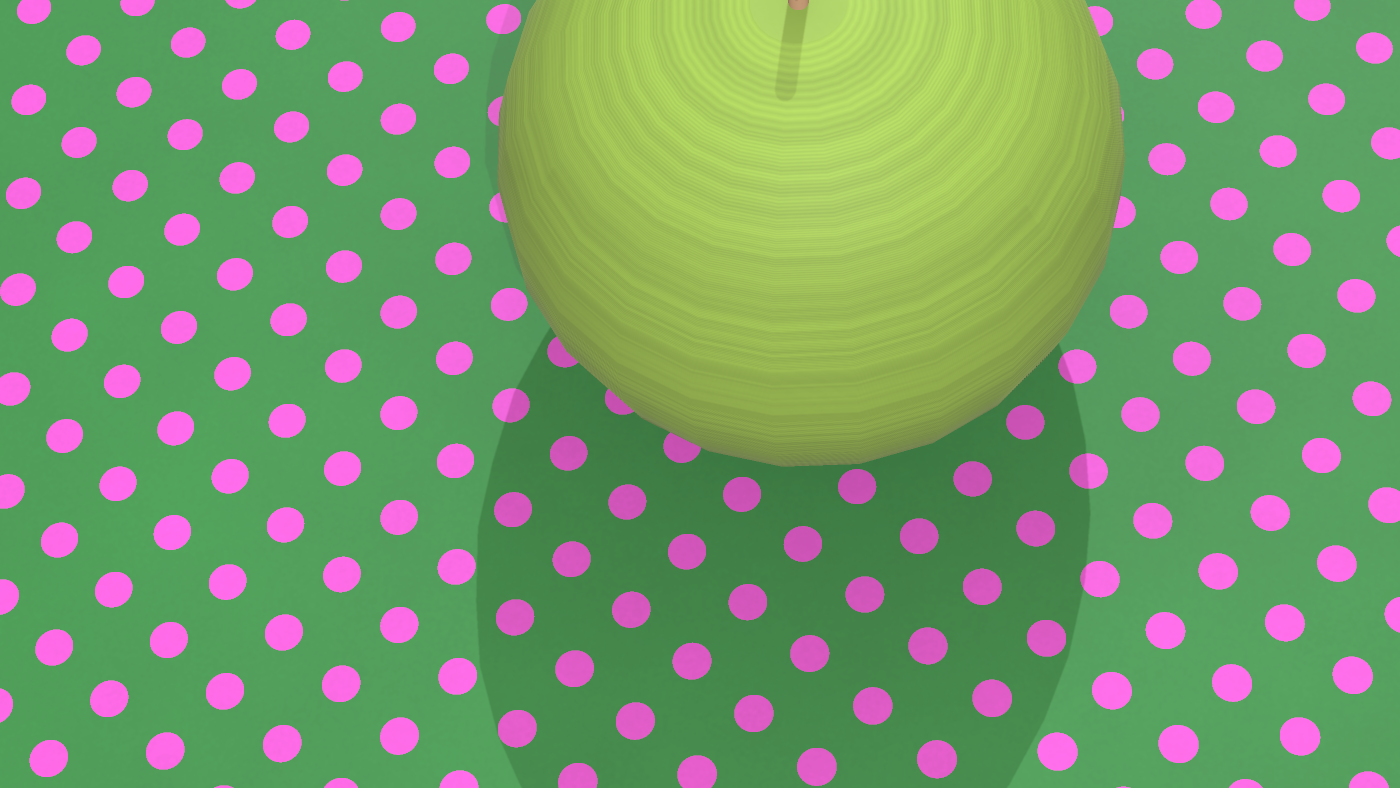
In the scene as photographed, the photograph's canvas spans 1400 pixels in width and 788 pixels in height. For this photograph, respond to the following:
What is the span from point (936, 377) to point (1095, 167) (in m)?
0.033

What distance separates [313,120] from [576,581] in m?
0.084

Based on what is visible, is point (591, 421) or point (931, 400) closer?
point (931, 400)

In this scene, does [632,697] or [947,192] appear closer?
[947,192]

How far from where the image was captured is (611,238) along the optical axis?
0.363 metres

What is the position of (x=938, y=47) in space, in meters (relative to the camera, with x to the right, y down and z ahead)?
(0.028, -0.041, 0.357)

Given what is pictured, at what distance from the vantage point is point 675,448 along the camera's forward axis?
1.367ft

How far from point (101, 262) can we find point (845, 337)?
129mm

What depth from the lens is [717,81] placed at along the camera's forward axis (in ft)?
1.168

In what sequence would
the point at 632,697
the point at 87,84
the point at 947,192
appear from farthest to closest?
1. the point at 87,84
2. the point at 632,697
3. the point at 947,192

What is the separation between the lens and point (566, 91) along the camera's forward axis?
367 mm

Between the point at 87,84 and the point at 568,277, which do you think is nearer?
the point at 568,277

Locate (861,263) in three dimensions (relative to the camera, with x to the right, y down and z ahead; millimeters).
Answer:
(19, -15, 355)

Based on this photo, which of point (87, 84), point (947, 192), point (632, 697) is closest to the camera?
point (947, 192)

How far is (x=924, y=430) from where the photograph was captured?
37.9 centimetres

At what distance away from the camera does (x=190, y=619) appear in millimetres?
411

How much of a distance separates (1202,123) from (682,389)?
104 millimetres

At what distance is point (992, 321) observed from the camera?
366mm

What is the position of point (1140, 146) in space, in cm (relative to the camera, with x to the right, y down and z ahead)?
(6.3, -3.5, 43.1)

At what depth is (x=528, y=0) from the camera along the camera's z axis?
0.449 meters

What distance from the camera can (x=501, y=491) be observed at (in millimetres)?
416

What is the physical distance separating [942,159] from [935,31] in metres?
0.016
